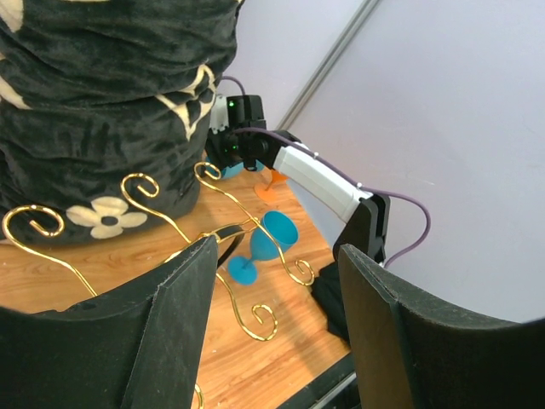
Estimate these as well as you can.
If I'm looking through this camera, how far away is the spot at pixel 153,218?
A. 59.8 centimeters
B. 105.9 centimeters
Answer: A.
Distance from camera: which is greater, the spot at pixel 121,221 or the spot at pixel 271,75?
A. the spot at pixel 121,221
B. the spot at pixel 271,75
Answer: B.
Tell me whether the spot at pixel 333,164 is closer to the camera than the spot at pixel 61,124.
A. Yes
B. No
Answer: B.
how far is the spot at pixel 121,221 from the spot at pixel 153,218 in real life
A. 3.8 centimeters
B. 2.3 centimeters
C. 6.3 centimeters
Answer: C.
How much distance separates the camera from the spot at pixel 351,174?
A. 457.3 centimeters
B. 98.1 centimeters
C. 211.8 centimeters
Answer: B.
